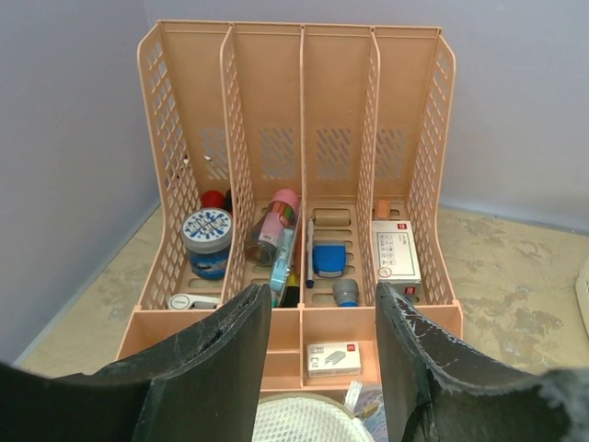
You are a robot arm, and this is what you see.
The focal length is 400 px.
the organizer seen at (324, 98) → the small jar seen at (208, 226) length: 0.217 m
length estimate for the small jar seen at (208, 226): 0.090 m
the small jar seen at (208, 226) physical width: 0.054 m
